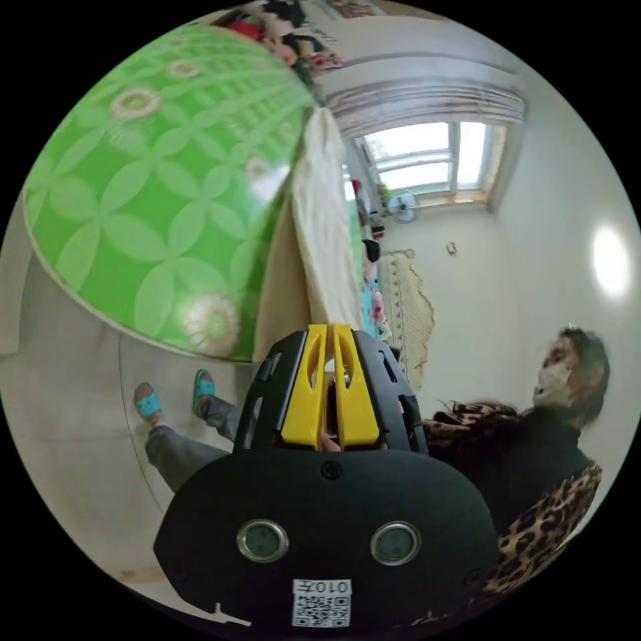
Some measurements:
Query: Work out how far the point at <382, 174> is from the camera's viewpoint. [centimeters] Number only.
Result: 233.0
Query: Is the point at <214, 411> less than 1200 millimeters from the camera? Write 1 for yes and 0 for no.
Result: 1
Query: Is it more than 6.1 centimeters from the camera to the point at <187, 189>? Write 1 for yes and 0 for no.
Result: 1
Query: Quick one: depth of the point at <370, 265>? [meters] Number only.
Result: 2.309
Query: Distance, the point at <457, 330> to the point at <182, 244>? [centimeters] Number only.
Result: 348.5
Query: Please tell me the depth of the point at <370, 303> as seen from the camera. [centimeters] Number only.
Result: 234.9
